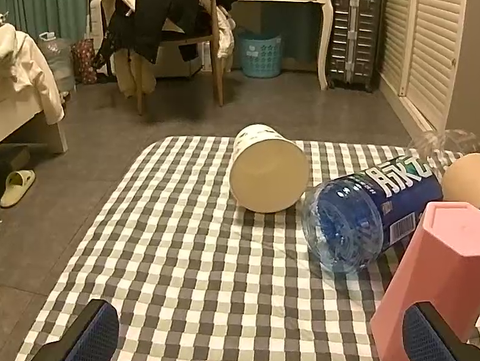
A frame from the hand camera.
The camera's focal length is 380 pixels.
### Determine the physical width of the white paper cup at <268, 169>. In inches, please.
Around 2.8 inches, I'd say.

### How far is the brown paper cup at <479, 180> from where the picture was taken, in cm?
The camera is 26.7 centimetres from the brown paper cup at <479, 180>.

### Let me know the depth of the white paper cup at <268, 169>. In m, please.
It's 0.326 metres away.

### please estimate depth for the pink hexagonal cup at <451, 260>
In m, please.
It's roughly 0.162 metres from the lens.

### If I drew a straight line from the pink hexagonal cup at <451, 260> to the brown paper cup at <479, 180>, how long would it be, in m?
It's about 0.142 metres.

